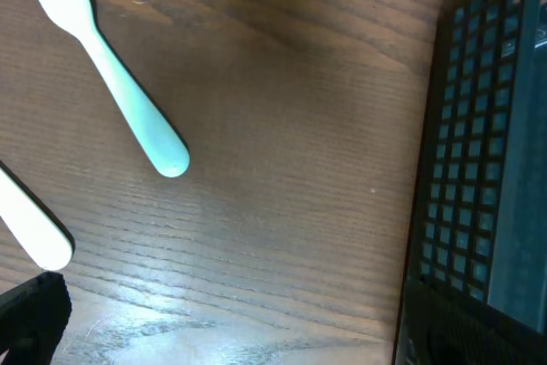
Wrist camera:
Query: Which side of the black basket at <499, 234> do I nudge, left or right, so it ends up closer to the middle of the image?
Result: right
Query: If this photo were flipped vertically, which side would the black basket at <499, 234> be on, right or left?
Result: right
